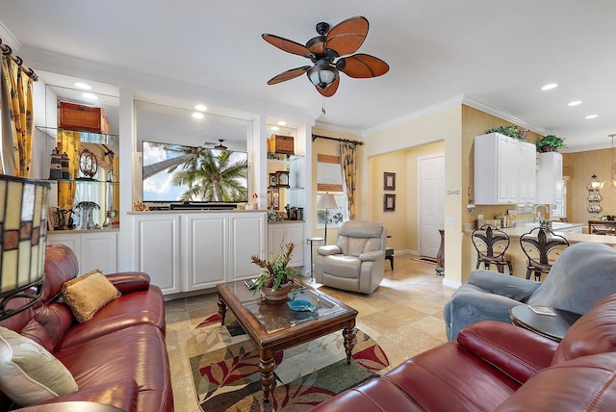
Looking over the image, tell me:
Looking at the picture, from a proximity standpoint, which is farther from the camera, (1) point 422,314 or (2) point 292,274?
(1) point 422,314

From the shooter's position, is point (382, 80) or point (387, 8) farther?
point (382, 80)

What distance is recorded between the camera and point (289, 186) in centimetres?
467

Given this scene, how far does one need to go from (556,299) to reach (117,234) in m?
4.12

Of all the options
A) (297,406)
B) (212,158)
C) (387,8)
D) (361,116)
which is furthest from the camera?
(361,116)

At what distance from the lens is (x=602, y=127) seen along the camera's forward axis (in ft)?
17.2

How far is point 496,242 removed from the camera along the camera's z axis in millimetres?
3367

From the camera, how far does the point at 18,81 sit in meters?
2.40

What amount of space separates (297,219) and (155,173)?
2.24 m

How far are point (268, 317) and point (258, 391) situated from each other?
1.51ft

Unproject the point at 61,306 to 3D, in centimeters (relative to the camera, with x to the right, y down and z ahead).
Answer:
(-169, 69, 177)

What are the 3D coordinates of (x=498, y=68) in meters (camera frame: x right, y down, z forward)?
(2.20, -1.59, 2.99)

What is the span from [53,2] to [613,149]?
10779mm

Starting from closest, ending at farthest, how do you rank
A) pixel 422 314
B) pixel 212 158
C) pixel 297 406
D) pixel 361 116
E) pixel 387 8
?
pixel 297 406, pixel 387 8, pixel 422 314, pixel 212 158, pixel 361 116

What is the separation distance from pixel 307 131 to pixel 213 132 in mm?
1532

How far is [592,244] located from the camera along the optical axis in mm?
1707

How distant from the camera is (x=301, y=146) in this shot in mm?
4523

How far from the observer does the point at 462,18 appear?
218 cm

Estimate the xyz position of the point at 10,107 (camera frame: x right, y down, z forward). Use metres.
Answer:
(-2.67, -0.88, 2.31)

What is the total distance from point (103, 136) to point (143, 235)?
1.32 metres

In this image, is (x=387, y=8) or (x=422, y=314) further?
(x=422, y=314)

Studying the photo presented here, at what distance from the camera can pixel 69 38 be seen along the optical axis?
96.3 inches

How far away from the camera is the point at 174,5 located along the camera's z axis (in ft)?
6.67
